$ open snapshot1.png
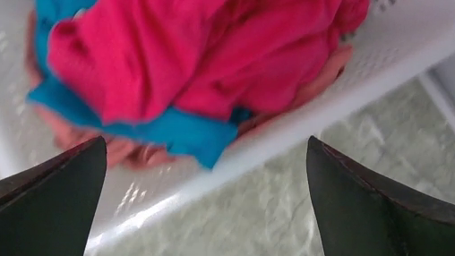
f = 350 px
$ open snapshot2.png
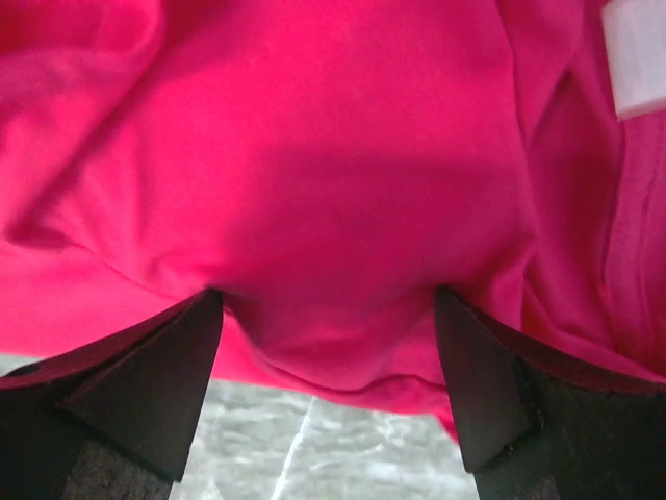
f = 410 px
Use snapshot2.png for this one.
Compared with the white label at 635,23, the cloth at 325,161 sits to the left in the photo.
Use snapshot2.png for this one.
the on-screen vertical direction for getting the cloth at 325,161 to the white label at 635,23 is up
